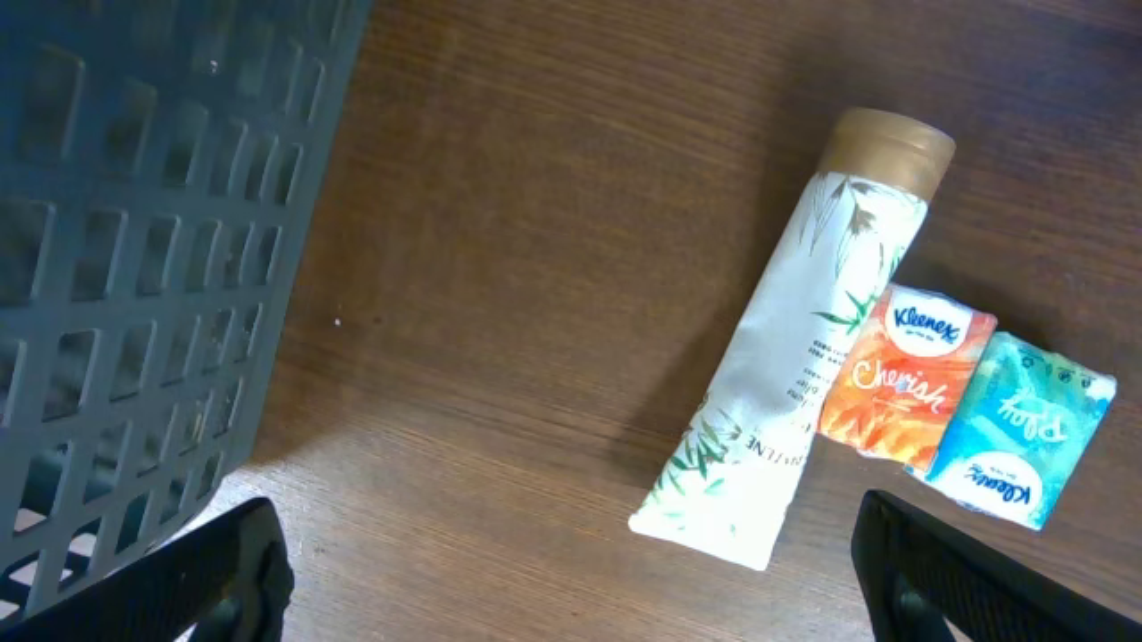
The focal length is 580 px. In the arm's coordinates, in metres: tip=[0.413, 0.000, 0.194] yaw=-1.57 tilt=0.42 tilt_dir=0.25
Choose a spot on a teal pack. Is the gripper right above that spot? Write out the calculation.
Teal pack: at (1037, 400)
Spot straight below the gripper: (613, 369)
Error right in the image: about 0.182 m
Error up in the image: about -0.005 m
Image right, in the arm's axes = (cos(yaw), sin(yaw)) = (cos(-1.57), sin(-1.57)) = (0.001, -1.000)
Image up, in the arm's axes = (-sin(yaw), cos(yaw)) = (1.000, 0.001)
Move = error right * image right + error up * image up = 0.182 * (0.001, -1.000) + (-0.005) * (1.000, 0.001) = (-0.005, -0.182) m
Goal = tip + move = (0.413, 0.000) + (-0.005, -0.182) = (0.408, -0.182) m
Distance to move = sqrt((-0.005)^2 + (-0.182)^2) = 0.182 m
Lined up (within 0.02 m)? 0.182 >= 0.02, so no
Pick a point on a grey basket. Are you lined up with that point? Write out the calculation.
Grey basket: at (172, 97)
Spot straight below the gripper: (613, 369)
Error right in the image: about -0.130 m
Error up in the image: about 0.096 m
Image right, in the arm's axes = (cos(yaw), sin(yaw)) = (cos(-1.57), sin(-1.57)) = (0.001, -1.000)
Image up, in the arm's axes = (-sin(yaw), cos(yaw)) = (1.000, 0.001)
Move = error right * image right + error up * image up = -0.130 * (0.001, -1.000) + 0.096 * (1.000, 0.001) = (0.096, 0.130) m
Goal = tip + move = (0.413, 0.000) + (0.096, 0.130) = (0.509, 0.130) m
Distance to move = sqrt(0.096^2 + 0.130^2) = 0.162 m
Lined up (within 0.02 m)? 0.162 >= 0.02, so no
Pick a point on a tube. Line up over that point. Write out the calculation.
Tube: at (719, 498)
Spot straight below the gripper: (613, 369)
Error right in the image: about 0.050 m
Error up in the image: about -0.054 m
Image right, in the arm's axes = (cos(yaw), sin(yaw)) = (cos(-1.57), sin(-1.57)) = (0.001, -1.000)
Image up, in the arm's axes = (-sin(yaw), cos(yaw)) = (1.000, 0.001)
Move = error right * image right + error up * image up = 0.050 * (0.001, -1.000) + (-0.054) * (1.000, 0.001) = (-0.054, -0.050) m
Goal = tip + move = (0.413, 0.000) + (-0.054, -0.050) = (0.359, -0.050) m
Distance to move = sqrt((-0.054)^2 + (-0.050)^2) = 0.074 m
Lined up to begin with (within 0.02 m)? 0.074 >= 0.02, so no
